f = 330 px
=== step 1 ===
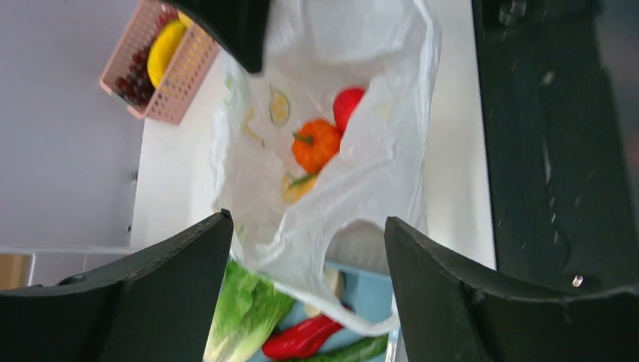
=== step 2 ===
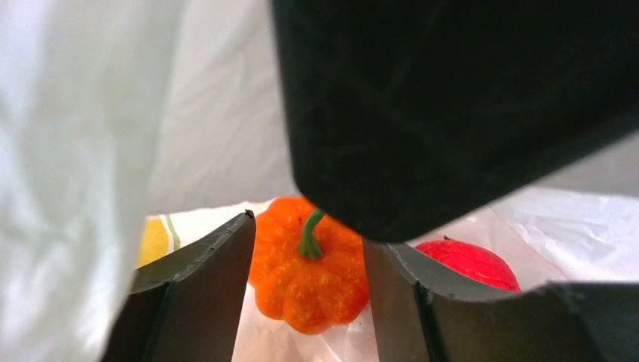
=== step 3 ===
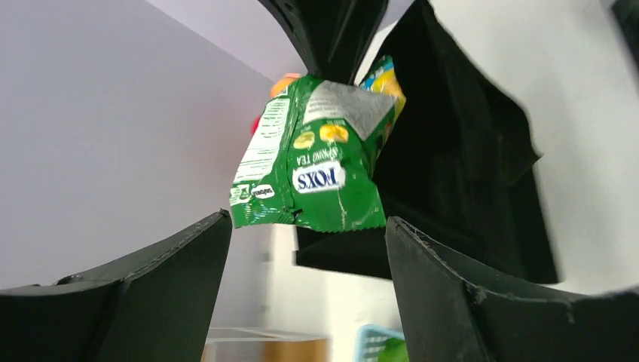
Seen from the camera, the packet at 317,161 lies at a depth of 185 millimeters.
